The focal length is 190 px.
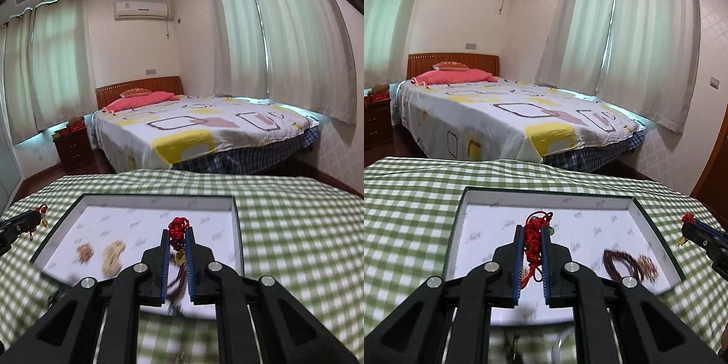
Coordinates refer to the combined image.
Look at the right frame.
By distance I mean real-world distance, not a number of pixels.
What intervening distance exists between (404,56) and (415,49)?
0.232m

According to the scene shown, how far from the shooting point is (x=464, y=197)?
0.878ft

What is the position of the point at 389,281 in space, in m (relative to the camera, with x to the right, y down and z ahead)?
(-0.191, 0.124, 0.142)

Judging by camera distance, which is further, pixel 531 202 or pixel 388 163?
pixel 388 163

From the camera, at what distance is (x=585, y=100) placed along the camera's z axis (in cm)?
159.6

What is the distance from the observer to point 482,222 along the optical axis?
0.268 m

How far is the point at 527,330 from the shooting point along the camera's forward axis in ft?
0.497

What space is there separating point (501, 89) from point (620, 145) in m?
0.925

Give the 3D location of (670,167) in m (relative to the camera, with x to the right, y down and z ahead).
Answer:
(1.160, -0.137, 1.438)

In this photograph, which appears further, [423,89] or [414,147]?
[414,147]

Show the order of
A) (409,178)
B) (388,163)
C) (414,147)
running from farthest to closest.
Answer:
(414,147), (388,163), (409,178)

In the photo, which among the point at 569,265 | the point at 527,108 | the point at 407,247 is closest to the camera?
the point at 569,265

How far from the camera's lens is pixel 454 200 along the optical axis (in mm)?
296

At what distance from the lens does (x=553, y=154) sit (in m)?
0.586

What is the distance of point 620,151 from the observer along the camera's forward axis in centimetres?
121.1

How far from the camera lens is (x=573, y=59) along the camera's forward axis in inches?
62.33

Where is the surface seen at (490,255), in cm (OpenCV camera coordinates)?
(-7.3, 9.6, 22.5)

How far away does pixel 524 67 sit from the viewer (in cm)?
210.8

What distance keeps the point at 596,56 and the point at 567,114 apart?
114.4 centimetres

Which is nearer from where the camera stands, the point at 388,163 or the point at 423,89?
the point at 388,163

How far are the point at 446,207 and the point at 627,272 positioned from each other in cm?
31.1

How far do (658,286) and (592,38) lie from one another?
1.961 meters

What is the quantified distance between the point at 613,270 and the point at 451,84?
6.167ft
